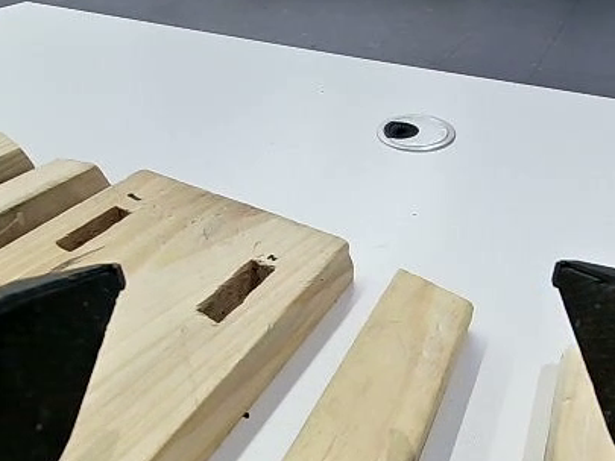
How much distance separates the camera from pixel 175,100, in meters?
0.426
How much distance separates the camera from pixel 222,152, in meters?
0.345
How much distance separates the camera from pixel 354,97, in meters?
0.407
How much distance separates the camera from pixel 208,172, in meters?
0.324
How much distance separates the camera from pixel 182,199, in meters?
0.246
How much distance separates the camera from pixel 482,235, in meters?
0.249
